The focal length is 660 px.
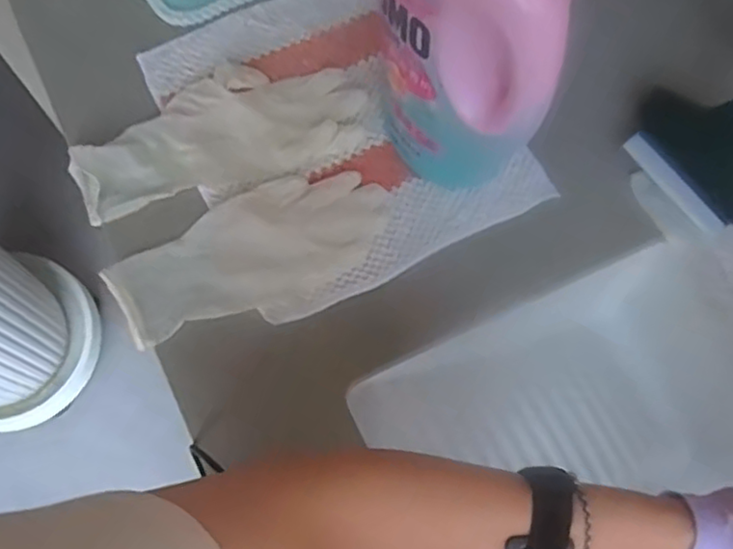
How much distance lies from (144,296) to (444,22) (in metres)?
0.311

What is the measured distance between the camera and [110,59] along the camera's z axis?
100.4 cm

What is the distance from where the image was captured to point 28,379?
123.7 centimetres

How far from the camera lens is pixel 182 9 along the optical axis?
66.2 cm

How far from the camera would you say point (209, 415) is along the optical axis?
520mm

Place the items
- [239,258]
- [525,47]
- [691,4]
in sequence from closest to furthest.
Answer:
1. [525,47]
2. [239,258]
3. [691,4]

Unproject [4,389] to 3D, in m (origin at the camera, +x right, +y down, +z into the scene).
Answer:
(-0.673, 0.219, 1.208)

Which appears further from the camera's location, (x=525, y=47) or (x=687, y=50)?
(x=687, y=50)

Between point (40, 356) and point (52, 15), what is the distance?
617 millimetres

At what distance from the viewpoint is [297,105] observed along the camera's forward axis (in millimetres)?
613

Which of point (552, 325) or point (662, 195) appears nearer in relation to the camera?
point (662, 195)

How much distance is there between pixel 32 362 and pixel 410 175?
94.6 centimetres

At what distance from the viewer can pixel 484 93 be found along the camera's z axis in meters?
0.477

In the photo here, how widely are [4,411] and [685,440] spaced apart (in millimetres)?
1188

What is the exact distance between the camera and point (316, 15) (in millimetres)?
657

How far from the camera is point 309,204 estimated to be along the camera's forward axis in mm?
579

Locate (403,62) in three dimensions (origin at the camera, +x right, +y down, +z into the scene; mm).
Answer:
(26, -147, 509)

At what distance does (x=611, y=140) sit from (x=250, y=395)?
0.415 meters

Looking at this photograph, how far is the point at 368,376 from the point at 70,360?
3.086ft

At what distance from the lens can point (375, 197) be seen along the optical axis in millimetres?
582

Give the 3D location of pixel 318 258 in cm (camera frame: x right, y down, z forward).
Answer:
(-4.1, -0.9, 56.2)

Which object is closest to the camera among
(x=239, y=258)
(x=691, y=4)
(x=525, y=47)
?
(x=525, y=47)

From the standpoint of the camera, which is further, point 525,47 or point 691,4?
point 691,4
